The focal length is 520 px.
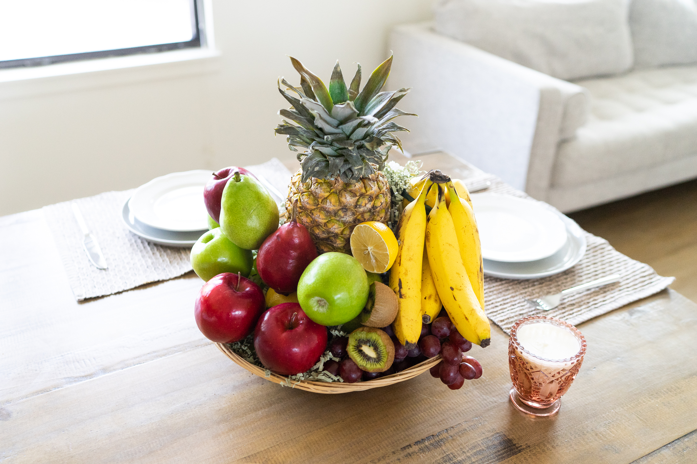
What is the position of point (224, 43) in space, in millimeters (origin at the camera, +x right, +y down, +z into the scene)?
(-563, -854, 2377)

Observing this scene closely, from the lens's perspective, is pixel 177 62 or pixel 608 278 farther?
pixel 177 62

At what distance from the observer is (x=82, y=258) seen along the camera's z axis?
3.47ft

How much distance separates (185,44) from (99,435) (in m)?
2.07

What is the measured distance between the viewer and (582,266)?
1061 mm

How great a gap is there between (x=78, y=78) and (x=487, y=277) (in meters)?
1.91

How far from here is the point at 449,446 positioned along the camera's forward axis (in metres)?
0.70

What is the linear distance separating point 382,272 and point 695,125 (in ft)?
7.32

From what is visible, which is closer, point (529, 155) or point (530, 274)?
point (530, 274)

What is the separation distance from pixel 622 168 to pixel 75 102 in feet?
7.63

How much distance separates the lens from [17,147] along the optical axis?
2170mm

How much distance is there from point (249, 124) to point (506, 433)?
218cm

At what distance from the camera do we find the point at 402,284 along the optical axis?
0.76 meters

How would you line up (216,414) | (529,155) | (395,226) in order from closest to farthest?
1. (216,414)
2. (395,226)
3. (529,155)

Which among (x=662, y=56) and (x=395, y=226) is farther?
(x=662, y=56)

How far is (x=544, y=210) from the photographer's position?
3.85ft

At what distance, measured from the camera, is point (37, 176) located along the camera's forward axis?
7.41ft

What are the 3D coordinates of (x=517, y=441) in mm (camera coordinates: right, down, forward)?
(228, 283, 708)

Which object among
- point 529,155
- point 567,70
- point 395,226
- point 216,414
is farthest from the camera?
point 567,70

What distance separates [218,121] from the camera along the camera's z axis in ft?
8.32

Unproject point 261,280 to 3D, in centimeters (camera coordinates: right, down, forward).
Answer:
(-14, 8, 84)

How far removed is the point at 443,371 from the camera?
738 mm

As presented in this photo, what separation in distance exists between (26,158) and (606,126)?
2447 mm
